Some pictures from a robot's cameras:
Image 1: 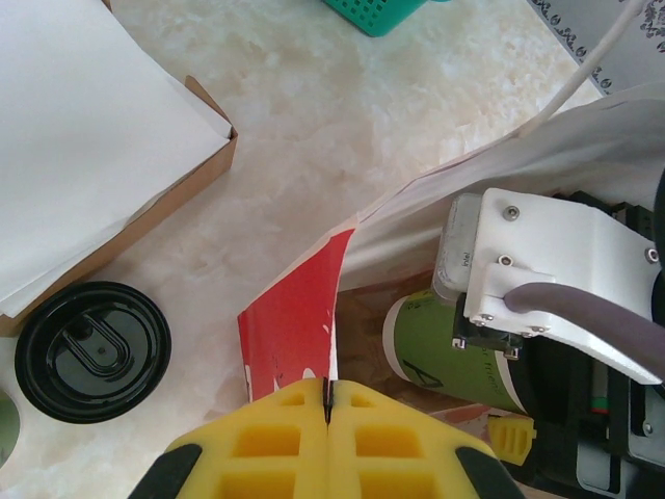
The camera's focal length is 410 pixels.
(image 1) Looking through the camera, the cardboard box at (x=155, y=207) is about 0.28 metres away.
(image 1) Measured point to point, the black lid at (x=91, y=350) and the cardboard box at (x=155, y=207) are 0.10 metres apart.
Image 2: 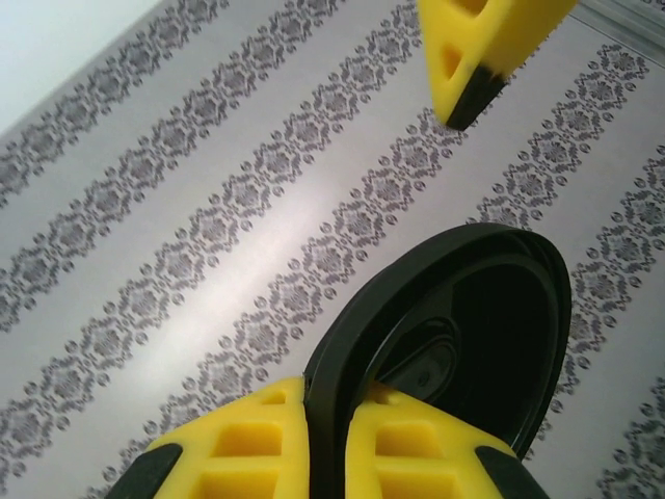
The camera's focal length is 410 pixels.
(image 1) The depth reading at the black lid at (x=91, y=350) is 0.27 metres.
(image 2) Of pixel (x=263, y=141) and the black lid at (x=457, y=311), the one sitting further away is pixel (x=263, y=141).
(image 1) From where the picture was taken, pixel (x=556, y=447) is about 0.15 metres away.
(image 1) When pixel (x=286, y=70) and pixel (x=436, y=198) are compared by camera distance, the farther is pixel (x=286, y=70).
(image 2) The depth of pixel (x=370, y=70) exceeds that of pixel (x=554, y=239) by 0.08 metres.
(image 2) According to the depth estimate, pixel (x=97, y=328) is 0.48 metres from the camera.
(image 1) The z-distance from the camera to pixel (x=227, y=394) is 0.31 metres.
